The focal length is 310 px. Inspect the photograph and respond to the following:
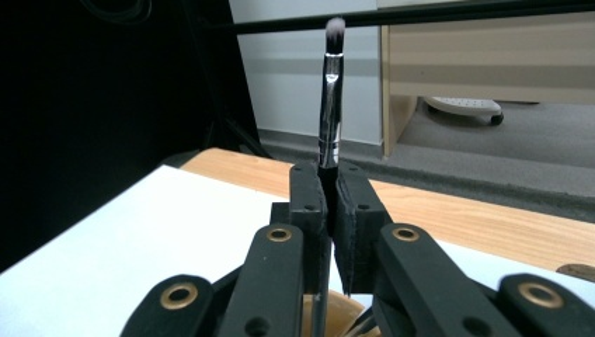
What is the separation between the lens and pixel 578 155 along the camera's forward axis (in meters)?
1.313

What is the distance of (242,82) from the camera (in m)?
1.320

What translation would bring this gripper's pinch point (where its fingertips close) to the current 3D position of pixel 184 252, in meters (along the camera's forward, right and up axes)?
(0.228, -0.134, -0.087)

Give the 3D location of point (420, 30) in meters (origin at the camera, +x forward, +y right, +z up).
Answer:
(1.155, 0.470, 0.525)

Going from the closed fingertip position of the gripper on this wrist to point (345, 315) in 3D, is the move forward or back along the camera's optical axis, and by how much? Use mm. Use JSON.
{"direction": "forward", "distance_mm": 67}

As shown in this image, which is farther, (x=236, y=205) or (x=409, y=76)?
(x=409, y=76)

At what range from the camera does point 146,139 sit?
1.277m

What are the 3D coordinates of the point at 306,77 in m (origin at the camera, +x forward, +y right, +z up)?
(1.454, 0.047, 0.430)

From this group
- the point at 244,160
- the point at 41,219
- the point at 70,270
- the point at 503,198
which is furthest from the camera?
the point at 503,198

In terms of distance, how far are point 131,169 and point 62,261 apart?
0.976 m

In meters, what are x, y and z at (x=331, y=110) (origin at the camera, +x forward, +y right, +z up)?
(0.092, 0.011, 0.017)

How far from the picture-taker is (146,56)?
1229mm

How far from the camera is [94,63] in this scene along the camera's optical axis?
3.504ft

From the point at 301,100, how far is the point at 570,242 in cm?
133.5

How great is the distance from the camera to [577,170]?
1.235 meters

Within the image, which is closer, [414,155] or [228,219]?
[228,219]

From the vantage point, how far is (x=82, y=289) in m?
0.316

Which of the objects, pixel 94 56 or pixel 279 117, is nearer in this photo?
pixel 94 56

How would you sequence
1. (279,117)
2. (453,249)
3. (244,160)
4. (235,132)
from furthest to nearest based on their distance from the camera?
(279,117), (235,132), (244,160), (453,249)

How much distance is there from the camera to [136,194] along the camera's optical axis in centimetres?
45.4

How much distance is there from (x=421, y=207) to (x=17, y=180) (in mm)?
1169

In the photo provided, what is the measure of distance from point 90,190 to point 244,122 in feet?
2.218

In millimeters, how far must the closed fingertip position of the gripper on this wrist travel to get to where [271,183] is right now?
343

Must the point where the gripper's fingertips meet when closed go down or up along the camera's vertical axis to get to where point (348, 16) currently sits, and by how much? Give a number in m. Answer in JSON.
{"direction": "up", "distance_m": 0.468}

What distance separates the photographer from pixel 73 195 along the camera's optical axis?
1079 millimetres

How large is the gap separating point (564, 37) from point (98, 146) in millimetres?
1634

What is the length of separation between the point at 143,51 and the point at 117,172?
492 mm
